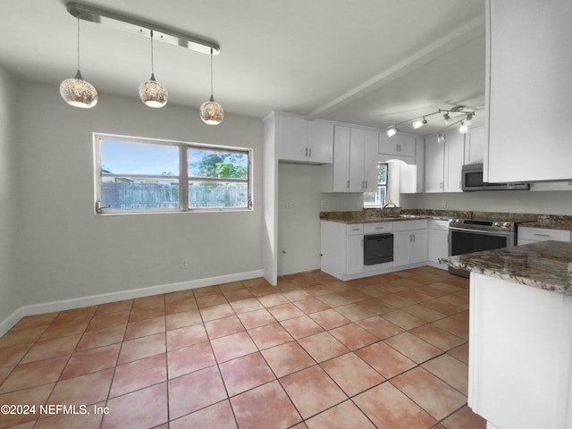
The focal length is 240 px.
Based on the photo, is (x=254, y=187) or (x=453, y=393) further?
(x=254, y=187)

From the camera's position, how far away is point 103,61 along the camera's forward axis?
7.15 ft

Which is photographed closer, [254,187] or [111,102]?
[111,102]

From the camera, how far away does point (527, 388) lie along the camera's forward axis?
44.3 inches

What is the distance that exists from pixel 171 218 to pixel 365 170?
316cm

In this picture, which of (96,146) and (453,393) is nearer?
(453,393)

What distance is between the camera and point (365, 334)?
2.26 meters

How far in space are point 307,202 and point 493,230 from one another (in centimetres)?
271

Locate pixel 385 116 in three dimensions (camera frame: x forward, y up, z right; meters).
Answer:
(3.63, 1.47, 1.49)

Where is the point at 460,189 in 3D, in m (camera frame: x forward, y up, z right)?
(4.21, 0.44, 3.03)

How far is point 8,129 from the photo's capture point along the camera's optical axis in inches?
92.4

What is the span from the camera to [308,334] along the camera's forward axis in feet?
7.42

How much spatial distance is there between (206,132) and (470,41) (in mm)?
2946

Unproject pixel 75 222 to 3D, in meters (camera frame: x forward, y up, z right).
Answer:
(2.76, -0.09, -2.40)

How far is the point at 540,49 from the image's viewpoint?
1.09 metres

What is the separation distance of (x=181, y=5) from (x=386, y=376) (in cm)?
286

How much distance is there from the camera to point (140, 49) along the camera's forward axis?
2.01 metres

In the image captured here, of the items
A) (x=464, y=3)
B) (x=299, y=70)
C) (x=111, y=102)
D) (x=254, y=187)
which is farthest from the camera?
(x=254, y=187)

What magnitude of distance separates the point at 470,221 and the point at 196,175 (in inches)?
165

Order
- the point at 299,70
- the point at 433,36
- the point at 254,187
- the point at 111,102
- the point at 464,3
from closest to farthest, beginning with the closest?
the point at 464,3 → the point at 433,36 → the point at 299,70 → the point at 111,102 → the point at 254,187

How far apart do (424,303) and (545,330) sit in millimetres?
2005

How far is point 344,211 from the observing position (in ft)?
14.6

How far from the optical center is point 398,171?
5008 mm
